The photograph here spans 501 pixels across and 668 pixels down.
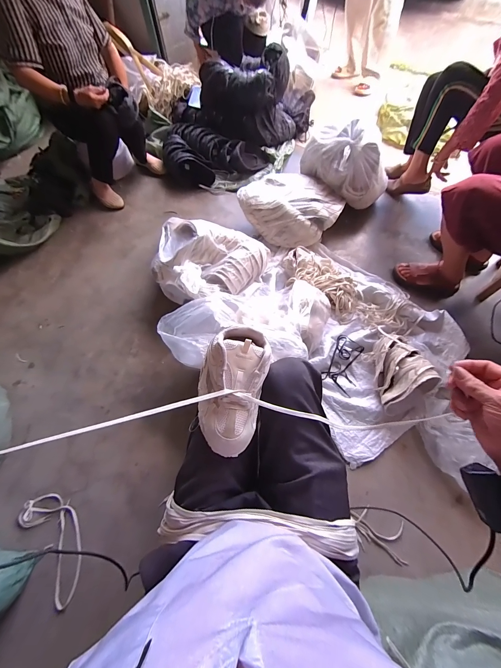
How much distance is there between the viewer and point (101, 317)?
3.927 ft

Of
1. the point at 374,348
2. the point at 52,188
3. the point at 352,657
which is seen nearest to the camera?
the point at 352,657

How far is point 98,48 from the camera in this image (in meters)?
1.210

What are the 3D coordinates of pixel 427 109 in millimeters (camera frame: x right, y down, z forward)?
(750, -952, 1127)

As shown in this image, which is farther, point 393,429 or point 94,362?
point 94,362

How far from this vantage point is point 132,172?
63.32 inches

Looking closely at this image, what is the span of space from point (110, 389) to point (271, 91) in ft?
5.381

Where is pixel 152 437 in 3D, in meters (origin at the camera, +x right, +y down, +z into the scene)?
(-0.351, 0.371, 0.956)

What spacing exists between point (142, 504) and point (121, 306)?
0.798 meters

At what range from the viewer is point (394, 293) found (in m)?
1.142

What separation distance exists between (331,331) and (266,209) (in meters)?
0.613

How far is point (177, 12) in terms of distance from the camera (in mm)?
1708

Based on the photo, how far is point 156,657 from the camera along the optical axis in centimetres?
19.0

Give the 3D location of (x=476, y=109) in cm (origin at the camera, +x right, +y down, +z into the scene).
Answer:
(83.4, -82.8, 97.8)

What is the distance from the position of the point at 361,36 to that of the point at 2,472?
10.641 ft

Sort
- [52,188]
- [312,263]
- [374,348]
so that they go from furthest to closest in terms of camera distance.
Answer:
[52,188]
[312,263]
[374,348]

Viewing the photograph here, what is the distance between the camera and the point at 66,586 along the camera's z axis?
0.788 metres

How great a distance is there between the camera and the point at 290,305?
3.083ft

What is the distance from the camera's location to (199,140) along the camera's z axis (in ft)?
4.871

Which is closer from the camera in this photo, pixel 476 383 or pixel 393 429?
pixel 476 383

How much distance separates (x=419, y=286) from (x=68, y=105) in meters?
1.696

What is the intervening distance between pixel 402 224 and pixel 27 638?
6.746 ft

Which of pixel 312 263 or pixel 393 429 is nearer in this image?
pixel 393 429
